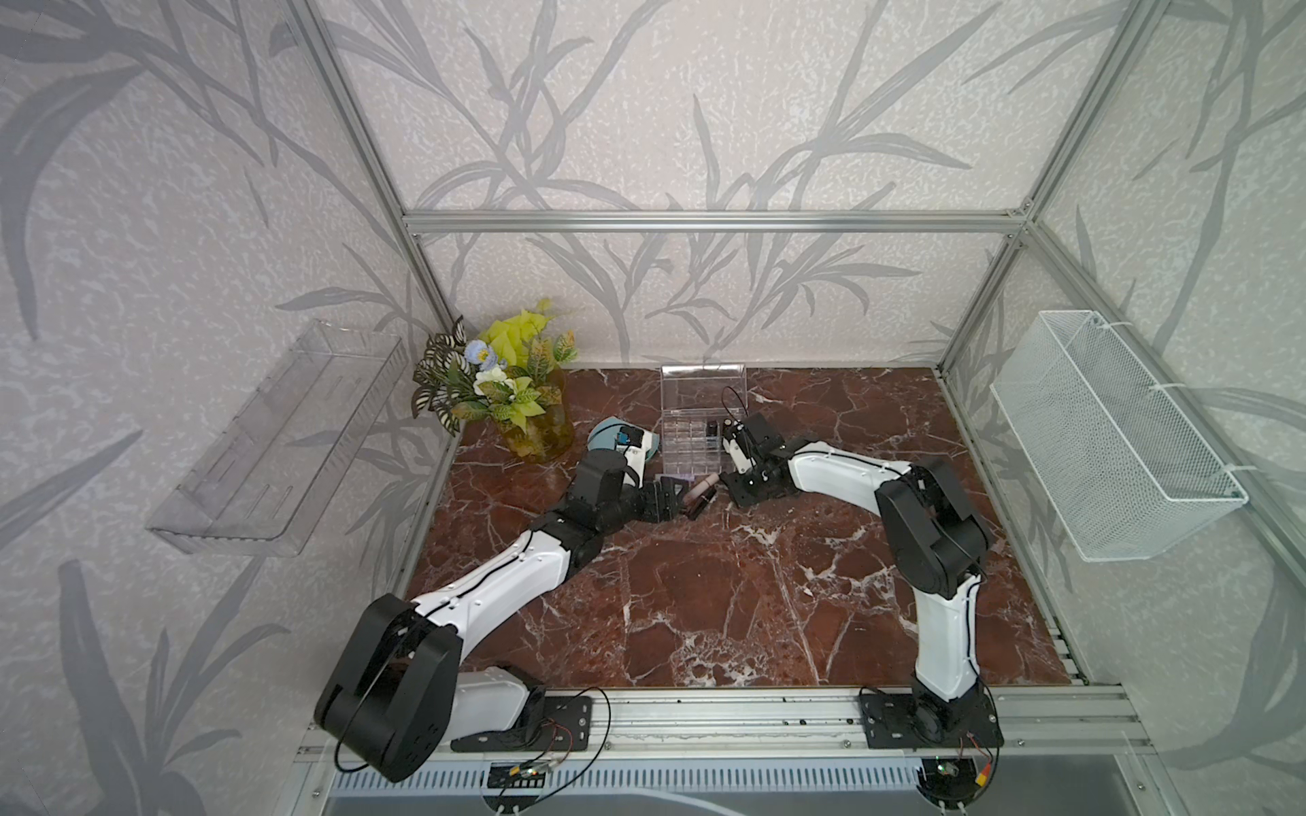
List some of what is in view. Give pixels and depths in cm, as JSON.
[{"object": "artificial flowers in yellow vase", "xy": [508, 373], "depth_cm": 90.3}, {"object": "aluminium front rail", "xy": [633, 726], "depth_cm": 76.0}]
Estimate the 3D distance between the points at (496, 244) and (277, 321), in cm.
42.4
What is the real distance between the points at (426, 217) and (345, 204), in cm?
13.8
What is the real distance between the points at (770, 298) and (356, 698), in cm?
98.6
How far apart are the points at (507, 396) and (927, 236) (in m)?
0.879
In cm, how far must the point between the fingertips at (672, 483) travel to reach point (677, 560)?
16.4
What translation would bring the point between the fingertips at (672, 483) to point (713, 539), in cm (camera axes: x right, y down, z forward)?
7.6, 12.0, 8.8
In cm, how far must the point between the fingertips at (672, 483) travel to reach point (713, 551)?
17.4
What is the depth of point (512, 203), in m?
0.955
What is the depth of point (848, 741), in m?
0.734
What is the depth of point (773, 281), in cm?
110.0
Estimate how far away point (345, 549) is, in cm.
83.7
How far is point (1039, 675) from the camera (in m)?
0.796
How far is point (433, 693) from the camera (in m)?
0.418
